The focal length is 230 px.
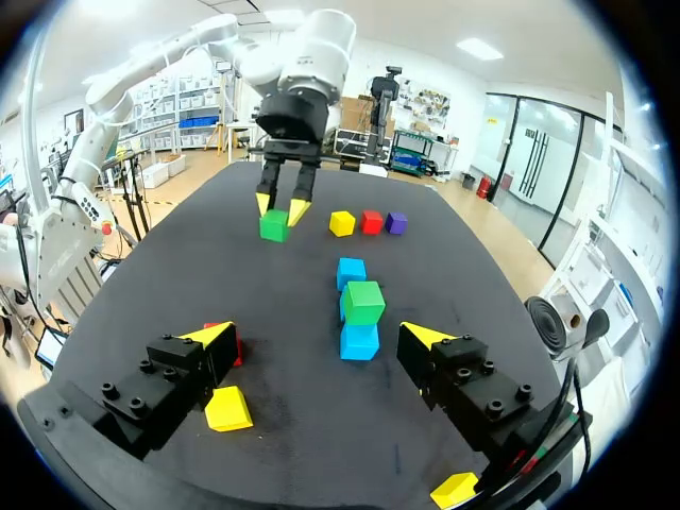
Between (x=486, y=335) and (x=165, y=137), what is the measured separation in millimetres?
5568

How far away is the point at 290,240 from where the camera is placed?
34.3 cm

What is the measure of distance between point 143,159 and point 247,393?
493.6cm

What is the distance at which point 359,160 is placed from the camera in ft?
11.79

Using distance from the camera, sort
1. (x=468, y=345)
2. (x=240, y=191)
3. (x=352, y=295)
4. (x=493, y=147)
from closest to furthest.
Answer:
(x=468, y=345) → (x=352, y=295) → (x=240, y=191) → (x=493, y=147)

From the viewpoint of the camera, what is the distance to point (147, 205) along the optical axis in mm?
1877

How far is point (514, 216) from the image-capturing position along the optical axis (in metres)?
2.95

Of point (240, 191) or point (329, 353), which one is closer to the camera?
point (329, 353)

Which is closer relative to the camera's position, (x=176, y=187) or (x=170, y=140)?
(x=176, y=187)

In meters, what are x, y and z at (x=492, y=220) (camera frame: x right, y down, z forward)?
(2.528, -0.421, 2.725)

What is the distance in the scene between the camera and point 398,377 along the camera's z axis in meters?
0.18

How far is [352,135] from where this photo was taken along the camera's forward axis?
3.47m

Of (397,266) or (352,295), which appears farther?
(397,266)

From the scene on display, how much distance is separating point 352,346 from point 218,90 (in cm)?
479.3

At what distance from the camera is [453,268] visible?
338mm

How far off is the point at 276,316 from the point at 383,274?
0.16 metres

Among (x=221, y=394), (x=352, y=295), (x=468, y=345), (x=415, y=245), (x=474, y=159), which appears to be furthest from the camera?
(x=474, y=159)

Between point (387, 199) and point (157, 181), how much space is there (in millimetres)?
3054

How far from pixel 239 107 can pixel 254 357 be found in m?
4.56

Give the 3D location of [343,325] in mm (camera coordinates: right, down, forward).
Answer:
(18, 83, 230)

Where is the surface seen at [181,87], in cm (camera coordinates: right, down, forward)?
(-299.0, -331.0, 299.3)

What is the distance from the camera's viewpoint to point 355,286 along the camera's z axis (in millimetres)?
199

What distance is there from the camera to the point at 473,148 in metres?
3.75
